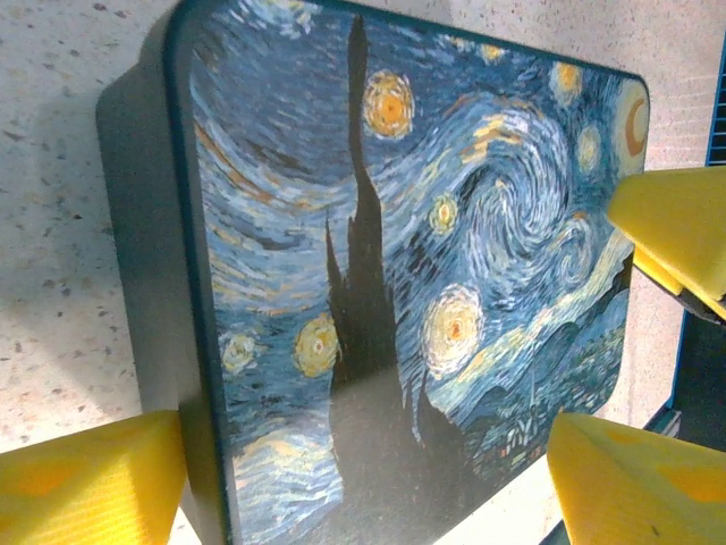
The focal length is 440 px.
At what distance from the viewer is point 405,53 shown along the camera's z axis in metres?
0.082

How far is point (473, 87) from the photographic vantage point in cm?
9.6

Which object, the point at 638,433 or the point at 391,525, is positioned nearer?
the point at 638,433

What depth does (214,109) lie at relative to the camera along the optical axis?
0.063m

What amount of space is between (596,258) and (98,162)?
159 millimetres

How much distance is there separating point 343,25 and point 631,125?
0.126m

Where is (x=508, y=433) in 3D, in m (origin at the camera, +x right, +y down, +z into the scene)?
(0.044, 0.049, 0.133)

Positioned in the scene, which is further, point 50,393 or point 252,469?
point 50,393

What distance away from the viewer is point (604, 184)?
0.480 feet

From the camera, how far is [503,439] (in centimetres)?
13.2

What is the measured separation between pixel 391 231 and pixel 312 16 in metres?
0.040

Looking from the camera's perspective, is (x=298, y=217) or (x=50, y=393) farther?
(x=50, y=393)

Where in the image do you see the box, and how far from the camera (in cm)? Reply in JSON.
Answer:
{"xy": [374, 250], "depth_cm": 8.6}

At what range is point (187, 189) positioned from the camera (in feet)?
0.208

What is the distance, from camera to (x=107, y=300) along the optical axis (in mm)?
126

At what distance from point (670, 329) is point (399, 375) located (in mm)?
603

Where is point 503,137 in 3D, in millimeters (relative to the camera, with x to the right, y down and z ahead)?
(34, -32, 107)

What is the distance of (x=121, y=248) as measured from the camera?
110 mm
